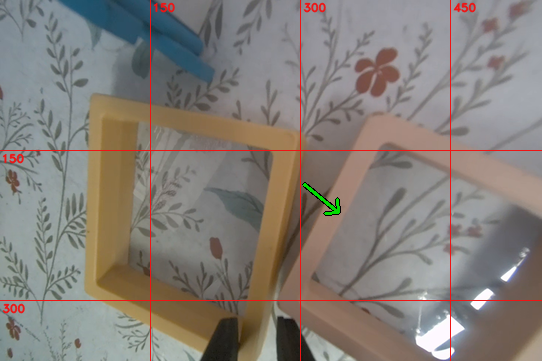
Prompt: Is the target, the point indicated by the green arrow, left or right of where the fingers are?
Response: Right

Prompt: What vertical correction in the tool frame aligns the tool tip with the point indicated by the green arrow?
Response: 4.8 centimeters up

